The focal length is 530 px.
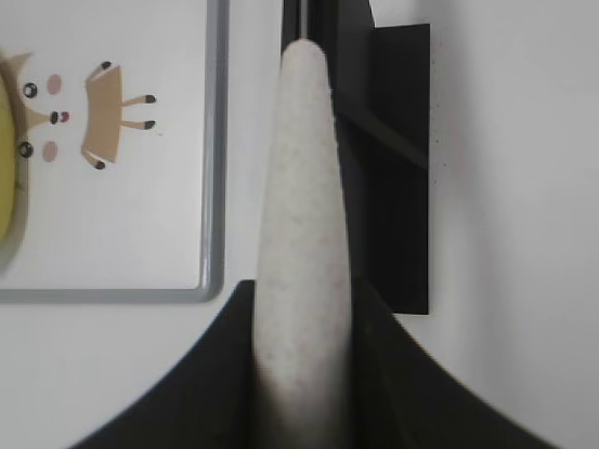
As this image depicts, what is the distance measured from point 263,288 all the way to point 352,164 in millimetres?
116

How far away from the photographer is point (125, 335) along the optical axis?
31.4 cm

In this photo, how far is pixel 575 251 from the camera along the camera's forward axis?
26.4 centimetres

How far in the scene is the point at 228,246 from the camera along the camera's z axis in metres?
0.306

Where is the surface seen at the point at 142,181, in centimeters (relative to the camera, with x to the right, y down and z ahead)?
(-9.3, -2.6, 31.6)

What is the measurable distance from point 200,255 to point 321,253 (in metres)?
0.212

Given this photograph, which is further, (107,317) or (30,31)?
(30,31)

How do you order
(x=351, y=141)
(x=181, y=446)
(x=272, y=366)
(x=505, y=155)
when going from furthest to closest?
(x=505, y=155) → (x=351, y=141) → (x=272, y=366) → (x=181, y=446)

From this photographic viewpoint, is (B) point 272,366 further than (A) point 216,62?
No

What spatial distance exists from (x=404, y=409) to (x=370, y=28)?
240 mm

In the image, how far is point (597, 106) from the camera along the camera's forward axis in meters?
0.267

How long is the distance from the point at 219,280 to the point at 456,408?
9.51 inches

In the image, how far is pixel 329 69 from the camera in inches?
6.81

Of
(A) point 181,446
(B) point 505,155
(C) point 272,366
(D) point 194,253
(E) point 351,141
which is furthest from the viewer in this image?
(D) point 194,253

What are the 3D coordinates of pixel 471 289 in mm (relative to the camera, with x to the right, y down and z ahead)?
(89, 33, 273)

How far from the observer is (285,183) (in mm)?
107

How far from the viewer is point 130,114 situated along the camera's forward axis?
32.1cm

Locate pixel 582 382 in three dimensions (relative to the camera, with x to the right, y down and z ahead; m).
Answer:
(0.136, 0.076, 0.258)

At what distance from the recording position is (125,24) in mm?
328

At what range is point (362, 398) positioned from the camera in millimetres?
89

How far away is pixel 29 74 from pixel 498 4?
0.934ft

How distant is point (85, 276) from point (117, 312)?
29mm

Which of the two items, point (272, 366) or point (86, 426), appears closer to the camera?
point (272, 366)
